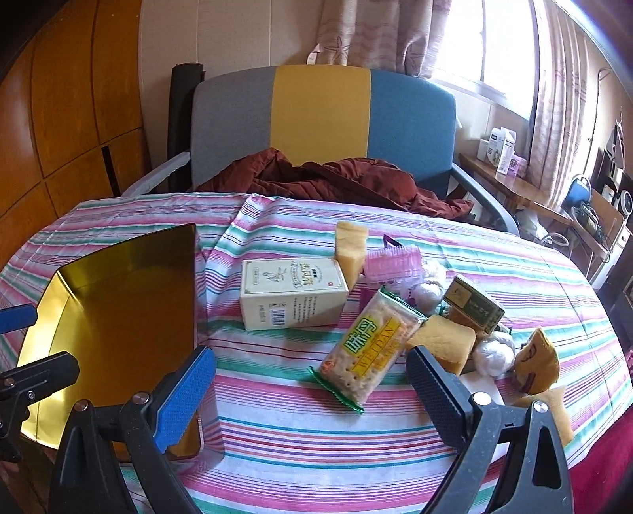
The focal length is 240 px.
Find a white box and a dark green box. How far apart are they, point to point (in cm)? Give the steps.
White box: at (293, 293), depth ≈ 21.3 cm
Dark green box: at (475, 305), depth ≈ 21.2 cm
Gap across the image ≈ 18.9 cm
Depth gap = 21.3 - 21.2 = 0.1 cm
Total distance = √(gap across the image² + depth gap²) = √(18.9² + 0.1²) = 18.9 cm
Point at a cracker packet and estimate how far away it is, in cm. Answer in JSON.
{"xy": [368, 348], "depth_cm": 19.5}
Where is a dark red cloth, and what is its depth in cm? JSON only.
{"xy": [336, 182], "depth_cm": 53.0}
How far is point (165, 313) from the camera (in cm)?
24.8
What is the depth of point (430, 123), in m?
0.740
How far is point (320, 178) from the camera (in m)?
0.547
